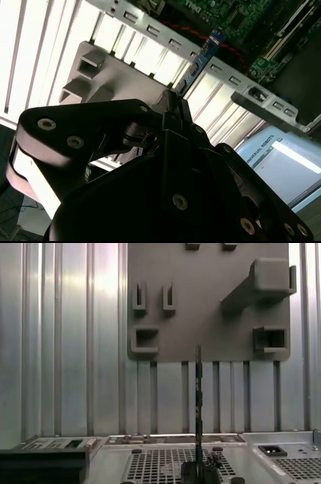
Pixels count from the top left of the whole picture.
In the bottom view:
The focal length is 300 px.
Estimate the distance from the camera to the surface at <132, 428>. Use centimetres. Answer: 37.5 cm.
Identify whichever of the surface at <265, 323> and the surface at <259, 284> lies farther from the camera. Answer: The surface at <265, 323>.
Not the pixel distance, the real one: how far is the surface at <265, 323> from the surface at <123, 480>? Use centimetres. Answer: 25.4 cm.
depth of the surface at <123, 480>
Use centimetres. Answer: 23.2 cm.
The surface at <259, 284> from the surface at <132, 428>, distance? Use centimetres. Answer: 23.3 cm.
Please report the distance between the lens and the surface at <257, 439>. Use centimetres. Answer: 36.5 cm.
